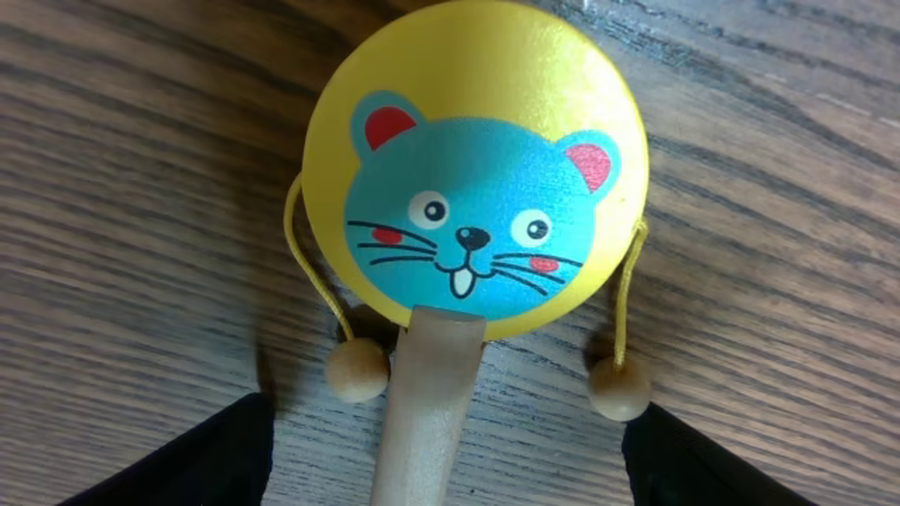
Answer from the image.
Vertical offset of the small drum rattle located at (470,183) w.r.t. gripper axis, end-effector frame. Up: 0.053 m
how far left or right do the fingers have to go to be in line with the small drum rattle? Right: 0.004 m
